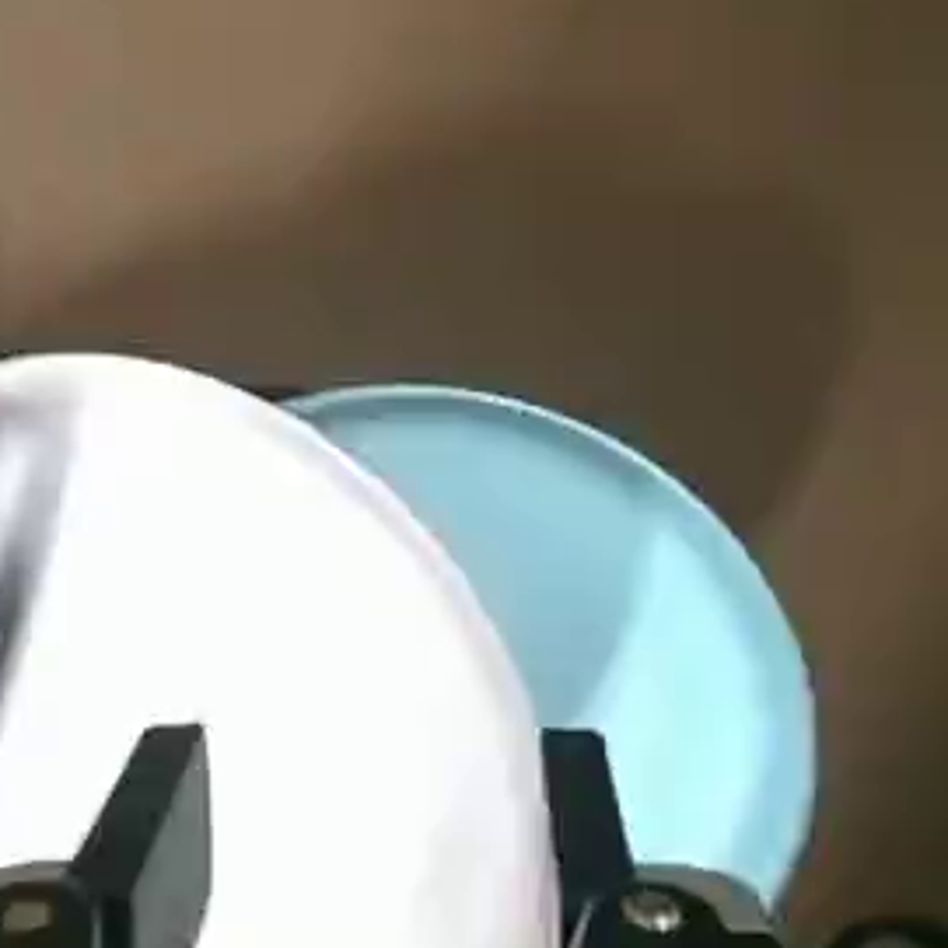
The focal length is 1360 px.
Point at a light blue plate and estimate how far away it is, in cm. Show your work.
Location: (648, 638)
Edge pixels: (450, 388), (800, 847)
Apparent span = √((800 - 450)² + (847 - 388)²) = 577 px
Actual span ≈ 14.4 cm
Depth = focal length × actual span / apparent span = 1360 × 14.4 / 577 = 33.9 cm
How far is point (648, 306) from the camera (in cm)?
41.0
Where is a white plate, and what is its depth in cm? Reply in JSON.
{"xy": [229, 578], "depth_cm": 26.6}
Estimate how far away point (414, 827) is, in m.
0.263
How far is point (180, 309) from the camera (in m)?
0.333
